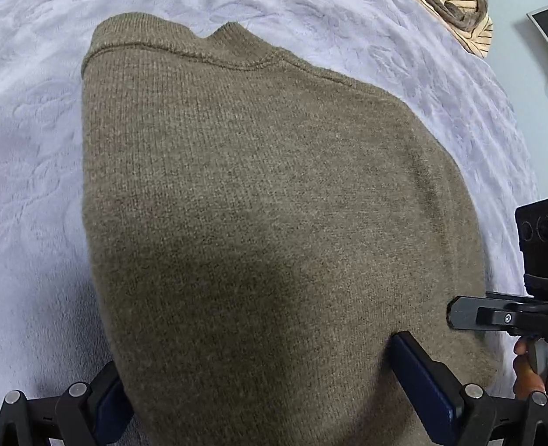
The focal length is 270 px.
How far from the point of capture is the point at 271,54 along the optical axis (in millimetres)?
107

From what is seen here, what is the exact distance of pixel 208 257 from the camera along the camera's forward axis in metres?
0.072

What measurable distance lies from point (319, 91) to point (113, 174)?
0.312 feet

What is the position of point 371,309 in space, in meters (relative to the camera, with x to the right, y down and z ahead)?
(0.036, 0.031, 0.092)

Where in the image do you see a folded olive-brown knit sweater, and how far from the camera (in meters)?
(263, 200), 0.085 meters

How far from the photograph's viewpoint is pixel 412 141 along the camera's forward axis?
12.1 cm

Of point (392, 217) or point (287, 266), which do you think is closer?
point (287, 266)

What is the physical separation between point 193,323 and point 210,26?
0.147 m

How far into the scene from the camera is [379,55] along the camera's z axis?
0.577 feet

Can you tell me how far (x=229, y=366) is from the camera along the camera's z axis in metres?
0.066

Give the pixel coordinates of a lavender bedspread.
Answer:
(0, 200)

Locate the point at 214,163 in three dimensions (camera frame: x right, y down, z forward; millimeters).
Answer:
(-18, -19, 81)

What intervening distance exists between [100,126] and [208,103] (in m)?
0.038

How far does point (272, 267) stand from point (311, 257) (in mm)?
15

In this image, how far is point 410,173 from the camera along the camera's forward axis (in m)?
0.119

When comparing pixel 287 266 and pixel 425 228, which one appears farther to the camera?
pixel 425 228

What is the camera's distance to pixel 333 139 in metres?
0.109

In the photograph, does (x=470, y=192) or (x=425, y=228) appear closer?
(x=425, y=228)

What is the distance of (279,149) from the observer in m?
0.095
